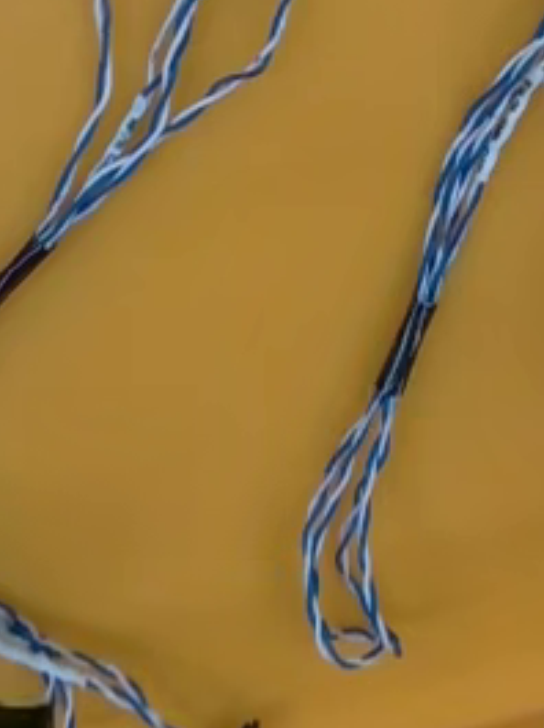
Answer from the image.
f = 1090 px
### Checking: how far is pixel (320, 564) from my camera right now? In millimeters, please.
about 232 mm

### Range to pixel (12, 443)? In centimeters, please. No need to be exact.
about 22 cm

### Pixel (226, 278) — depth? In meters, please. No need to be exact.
about 0.21 m

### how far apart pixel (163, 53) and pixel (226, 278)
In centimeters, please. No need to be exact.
about 4 cm

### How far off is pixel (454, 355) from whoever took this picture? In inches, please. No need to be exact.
about 8 in

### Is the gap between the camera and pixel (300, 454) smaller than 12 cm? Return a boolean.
false

